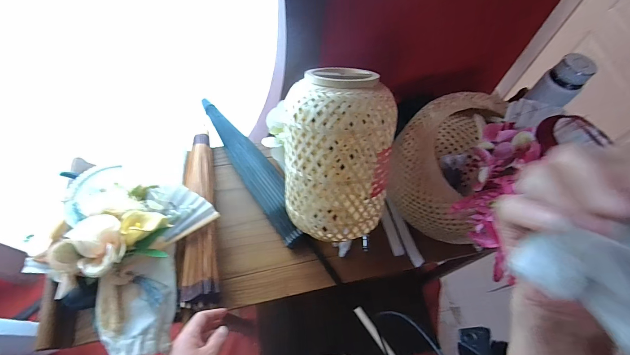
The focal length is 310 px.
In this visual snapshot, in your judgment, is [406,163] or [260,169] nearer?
[406,163]

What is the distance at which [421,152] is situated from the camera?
1.844 ft

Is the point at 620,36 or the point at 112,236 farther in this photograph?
the point at 620,36

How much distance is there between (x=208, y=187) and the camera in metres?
0.68

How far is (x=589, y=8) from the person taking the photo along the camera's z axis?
4.408ft

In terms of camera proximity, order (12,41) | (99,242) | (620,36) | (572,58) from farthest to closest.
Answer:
1. (12,41)
2. (620,36)
3. (572,58)
4. (99,242)

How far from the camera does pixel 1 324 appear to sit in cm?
88.9

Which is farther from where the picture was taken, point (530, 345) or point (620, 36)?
point (620, 36)

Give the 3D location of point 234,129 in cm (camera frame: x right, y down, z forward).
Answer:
(-20.3, -12.0, 76.5)

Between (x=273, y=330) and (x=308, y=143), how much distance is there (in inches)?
27.51

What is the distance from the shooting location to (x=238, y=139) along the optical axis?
750 millimetres

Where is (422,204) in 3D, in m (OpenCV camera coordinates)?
(0.201, 0.051, 0.574)

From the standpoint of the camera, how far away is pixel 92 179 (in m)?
0.64

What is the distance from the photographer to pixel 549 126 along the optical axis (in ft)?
1.59

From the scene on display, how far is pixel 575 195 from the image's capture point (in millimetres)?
174

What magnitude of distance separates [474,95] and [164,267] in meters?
0.68

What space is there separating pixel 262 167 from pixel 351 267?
30.2 centimetres

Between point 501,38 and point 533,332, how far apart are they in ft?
3.99

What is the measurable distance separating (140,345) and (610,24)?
1.88 m

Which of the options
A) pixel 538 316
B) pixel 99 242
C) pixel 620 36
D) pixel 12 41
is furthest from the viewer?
pixel 12 41

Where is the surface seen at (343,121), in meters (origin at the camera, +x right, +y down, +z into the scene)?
(0.041, -0.082, 0.444)

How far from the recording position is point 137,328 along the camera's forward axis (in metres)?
0.51

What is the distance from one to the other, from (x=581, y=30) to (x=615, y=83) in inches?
12.72
